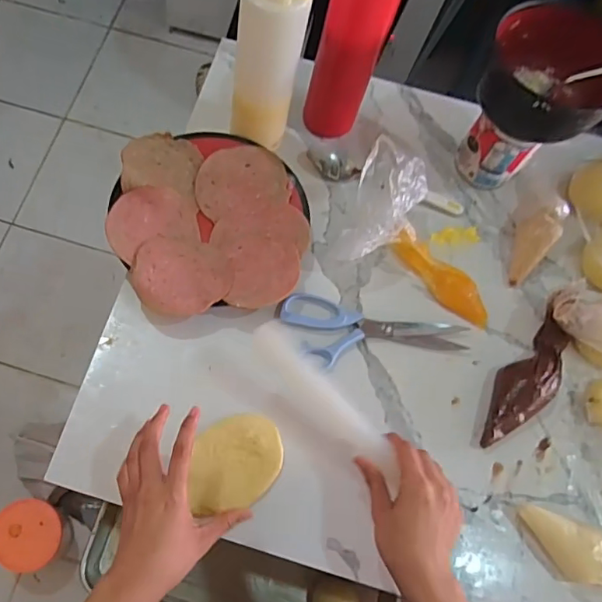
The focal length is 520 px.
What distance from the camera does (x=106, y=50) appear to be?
182.8 cm

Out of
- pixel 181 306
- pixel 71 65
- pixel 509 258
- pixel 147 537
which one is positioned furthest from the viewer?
pixel 71 65

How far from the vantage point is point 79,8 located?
74.44 inches

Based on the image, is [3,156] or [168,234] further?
[3,156]

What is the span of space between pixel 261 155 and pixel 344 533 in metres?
0.420

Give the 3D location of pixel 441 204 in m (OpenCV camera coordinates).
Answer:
(0.156, -0.105, 0.666)

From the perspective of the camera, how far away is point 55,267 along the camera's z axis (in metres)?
1.384

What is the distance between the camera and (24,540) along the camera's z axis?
3.289ft

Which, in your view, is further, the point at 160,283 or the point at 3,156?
the point at 3,156

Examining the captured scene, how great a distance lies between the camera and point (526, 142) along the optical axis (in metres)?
0.632

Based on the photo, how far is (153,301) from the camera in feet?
1.715

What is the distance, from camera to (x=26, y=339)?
4.363ft

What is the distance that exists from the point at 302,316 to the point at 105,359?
21.4cm

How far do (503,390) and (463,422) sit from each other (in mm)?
51

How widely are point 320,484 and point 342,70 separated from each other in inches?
17.37

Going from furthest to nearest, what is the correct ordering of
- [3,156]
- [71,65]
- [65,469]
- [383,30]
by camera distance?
[71,65] → [3,156] → [383,30] → [65,469]

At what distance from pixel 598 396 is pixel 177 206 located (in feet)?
1.589

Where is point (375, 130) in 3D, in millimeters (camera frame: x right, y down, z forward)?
(83, -203, 706)

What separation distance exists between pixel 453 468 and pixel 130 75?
170.6cm

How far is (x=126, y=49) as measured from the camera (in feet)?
6.027

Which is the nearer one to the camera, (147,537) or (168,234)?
(147,537)

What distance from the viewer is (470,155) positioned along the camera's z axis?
2.207 ft

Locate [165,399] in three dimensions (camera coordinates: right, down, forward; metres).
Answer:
(-0.142, 0.103, 0.516)
